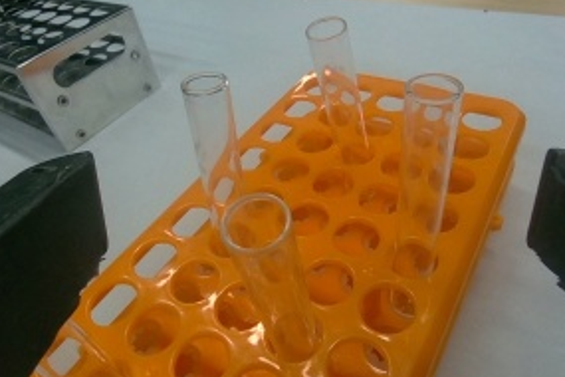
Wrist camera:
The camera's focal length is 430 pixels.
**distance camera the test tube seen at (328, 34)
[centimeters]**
15.9cm.

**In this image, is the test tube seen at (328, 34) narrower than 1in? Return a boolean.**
True

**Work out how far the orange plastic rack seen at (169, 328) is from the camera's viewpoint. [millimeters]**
155mm.

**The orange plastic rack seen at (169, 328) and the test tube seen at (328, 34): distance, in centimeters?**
12.1cm.

